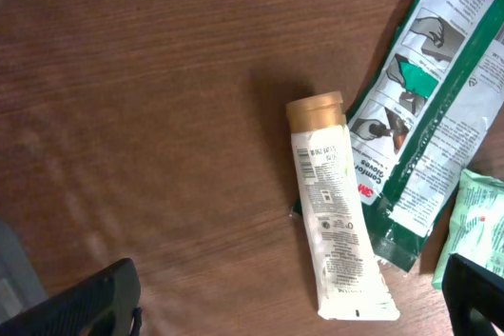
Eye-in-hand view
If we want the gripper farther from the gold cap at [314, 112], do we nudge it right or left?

left

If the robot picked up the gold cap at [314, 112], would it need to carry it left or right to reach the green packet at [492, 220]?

right

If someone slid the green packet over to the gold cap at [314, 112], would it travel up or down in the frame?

up

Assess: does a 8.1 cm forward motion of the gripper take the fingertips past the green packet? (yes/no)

No.

